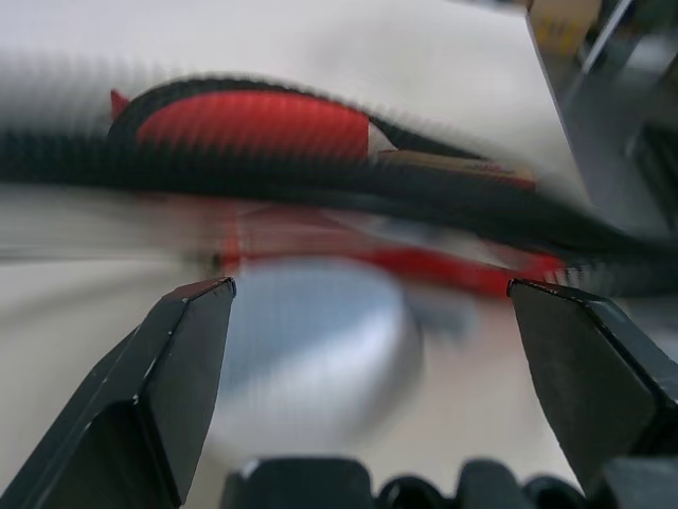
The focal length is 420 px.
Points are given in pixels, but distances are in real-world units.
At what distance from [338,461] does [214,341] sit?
0.043m

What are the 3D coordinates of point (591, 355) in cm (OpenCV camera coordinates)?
(4.4, 1.7, 7.2)

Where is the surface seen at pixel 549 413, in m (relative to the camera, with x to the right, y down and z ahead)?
(0.044, 0.032, 0.085)

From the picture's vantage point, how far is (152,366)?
0.062m

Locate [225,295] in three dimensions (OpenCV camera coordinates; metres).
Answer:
(-0.026, 0.009, 0.098)

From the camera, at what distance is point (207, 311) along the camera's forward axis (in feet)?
0.276

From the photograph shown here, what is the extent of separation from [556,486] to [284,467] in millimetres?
36

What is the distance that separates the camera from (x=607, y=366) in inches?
2.66

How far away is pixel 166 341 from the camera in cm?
6.7

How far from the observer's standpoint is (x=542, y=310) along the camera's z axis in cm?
9.0

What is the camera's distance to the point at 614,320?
72mm

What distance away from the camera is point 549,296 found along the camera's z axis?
88 mm

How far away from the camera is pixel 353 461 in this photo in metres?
0.056

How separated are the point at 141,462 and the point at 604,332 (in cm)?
7.7

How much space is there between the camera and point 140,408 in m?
0.059
